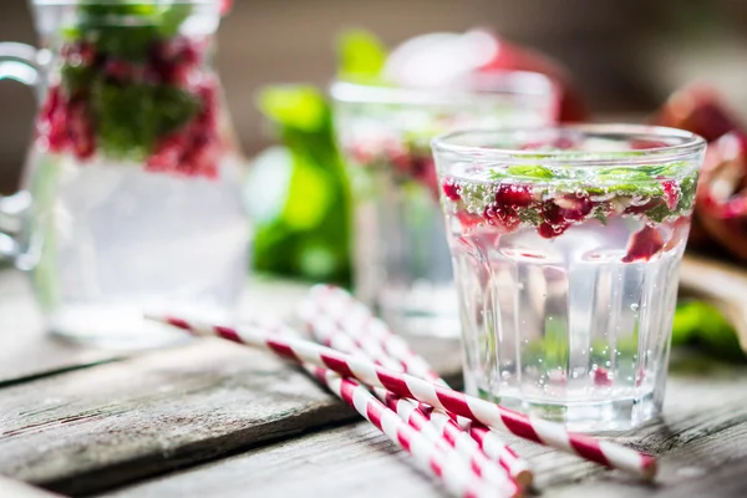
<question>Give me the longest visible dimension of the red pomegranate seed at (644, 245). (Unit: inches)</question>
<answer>0.6 inches</answer>
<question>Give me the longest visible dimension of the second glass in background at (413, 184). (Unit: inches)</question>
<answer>3.8 inches</answer>
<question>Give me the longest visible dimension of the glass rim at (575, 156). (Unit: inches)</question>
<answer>3.4 inches</answer>
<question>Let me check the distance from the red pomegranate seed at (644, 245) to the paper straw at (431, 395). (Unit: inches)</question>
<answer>3.3 inches</answer>
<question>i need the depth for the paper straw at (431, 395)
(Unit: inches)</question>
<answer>19.3 inches</answer>
